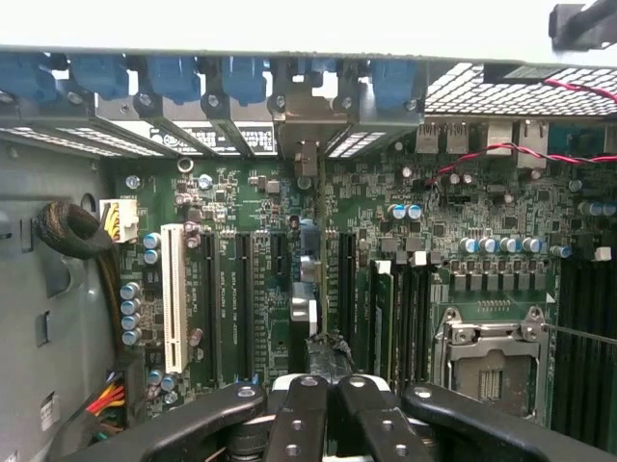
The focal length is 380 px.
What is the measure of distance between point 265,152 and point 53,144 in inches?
4.05

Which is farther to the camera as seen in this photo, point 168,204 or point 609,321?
point 609,321

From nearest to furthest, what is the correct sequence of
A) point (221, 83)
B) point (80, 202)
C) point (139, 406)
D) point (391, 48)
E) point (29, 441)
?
1. point (391, 48)
2. point (221, 83)
3. point (29, 441)
4. point (80, 202)
5. point (139, 406)

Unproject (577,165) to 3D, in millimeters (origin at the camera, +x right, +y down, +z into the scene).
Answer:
(170, -44, 236)

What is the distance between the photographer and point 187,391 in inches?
9.20

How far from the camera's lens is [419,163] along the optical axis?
229 mm

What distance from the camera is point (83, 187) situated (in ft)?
0.66

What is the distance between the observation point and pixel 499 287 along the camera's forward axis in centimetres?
23.5

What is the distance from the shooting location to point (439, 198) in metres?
0.23

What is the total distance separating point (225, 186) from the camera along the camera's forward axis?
0.23m

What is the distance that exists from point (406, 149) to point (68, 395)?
223mm

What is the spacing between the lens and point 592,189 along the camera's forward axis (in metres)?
0.24

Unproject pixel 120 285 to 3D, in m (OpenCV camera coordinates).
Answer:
(-0.111, 0.030, 0.224)

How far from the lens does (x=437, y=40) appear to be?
77 mm

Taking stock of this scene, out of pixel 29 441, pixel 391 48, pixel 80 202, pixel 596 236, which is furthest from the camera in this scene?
pixel 596 236

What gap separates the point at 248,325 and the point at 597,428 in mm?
240

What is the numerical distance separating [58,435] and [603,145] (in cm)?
32.6

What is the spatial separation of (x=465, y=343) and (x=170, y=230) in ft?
0.63

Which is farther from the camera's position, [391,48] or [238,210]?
[238,210]

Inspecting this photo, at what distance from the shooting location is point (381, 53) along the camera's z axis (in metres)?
0.08

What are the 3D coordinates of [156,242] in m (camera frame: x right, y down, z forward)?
(-0.087, 0.004, 0.219)

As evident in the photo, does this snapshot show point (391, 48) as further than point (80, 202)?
No

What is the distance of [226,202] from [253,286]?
5.3 cm
